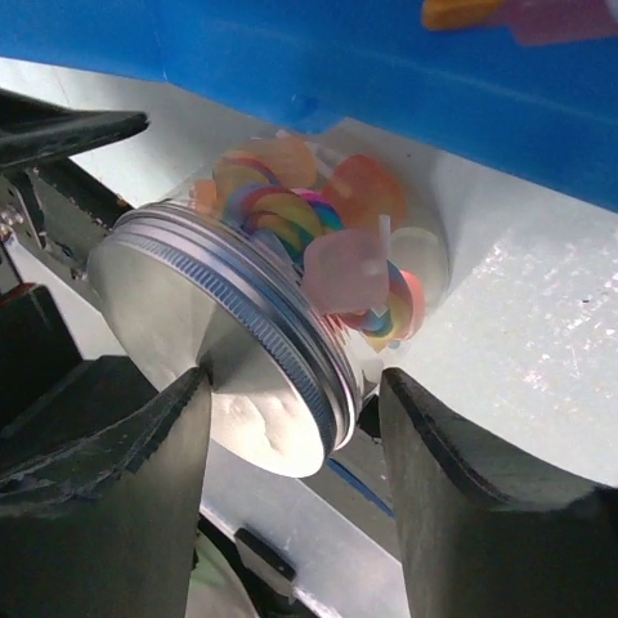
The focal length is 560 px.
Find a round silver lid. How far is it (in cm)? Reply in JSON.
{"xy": [202, 308], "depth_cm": 11.9}
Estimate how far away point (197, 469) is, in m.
0.122
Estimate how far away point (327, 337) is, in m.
0.118
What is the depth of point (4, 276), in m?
0.214
